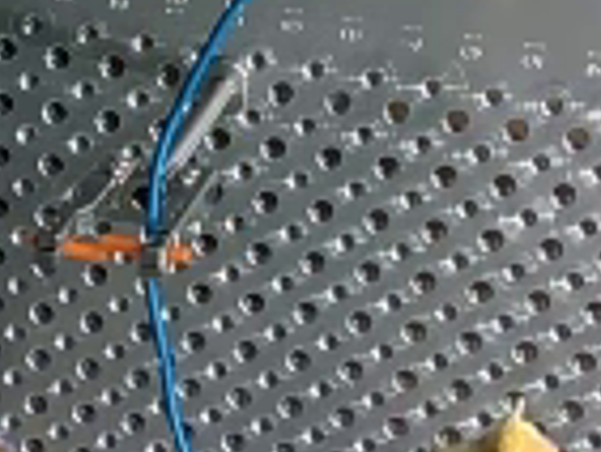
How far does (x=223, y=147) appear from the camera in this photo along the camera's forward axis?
454mm

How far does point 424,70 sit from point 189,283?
0.380 ft

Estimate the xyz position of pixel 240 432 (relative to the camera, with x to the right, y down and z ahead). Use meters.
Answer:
(-0.023, 0.080, 0.492)

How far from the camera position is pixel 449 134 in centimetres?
44.3

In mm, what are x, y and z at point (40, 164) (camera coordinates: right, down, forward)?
(-95, -23, 463)

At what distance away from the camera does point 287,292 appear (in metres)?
0.469

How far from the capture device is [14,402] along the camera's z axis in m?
0.499

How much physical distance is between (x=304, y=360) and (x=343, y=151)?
0.276 ft

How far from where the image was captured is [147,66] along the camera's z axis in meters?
0.447

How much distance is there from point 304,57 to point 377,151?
0.135ft

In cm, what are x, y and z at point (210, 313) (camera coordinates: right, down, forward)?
(-3.3, 3.3, 47.6)

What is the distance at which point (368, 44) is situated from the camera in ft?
1.428

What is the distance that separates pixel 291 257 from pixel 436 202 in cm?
5.6

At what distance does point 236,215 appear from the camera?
18.22 inches

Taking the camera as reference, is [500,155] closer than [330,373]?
Yes

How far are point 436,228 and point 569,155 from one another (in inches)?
2.04

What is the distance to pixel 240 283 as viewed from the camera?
0.470 m

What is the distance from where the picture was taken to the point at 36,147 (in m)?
0.461

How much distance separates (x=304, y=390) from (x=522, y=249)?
97 mm

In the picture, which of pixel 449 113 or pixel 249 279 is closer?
pixel 449 113
